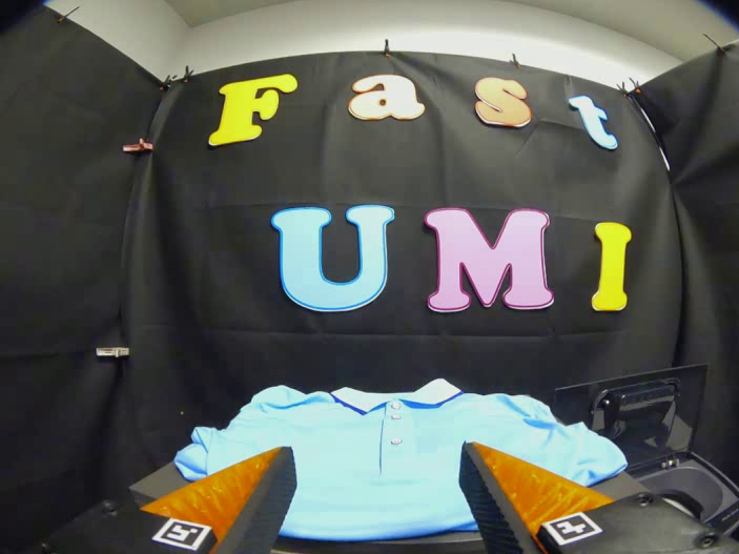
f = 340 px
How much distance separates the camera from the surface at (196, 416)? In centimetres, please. 88.3 centimetres
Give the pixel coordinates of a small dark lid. (634, 407)
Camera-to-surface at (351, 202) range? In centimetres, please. 94.3 centimetres
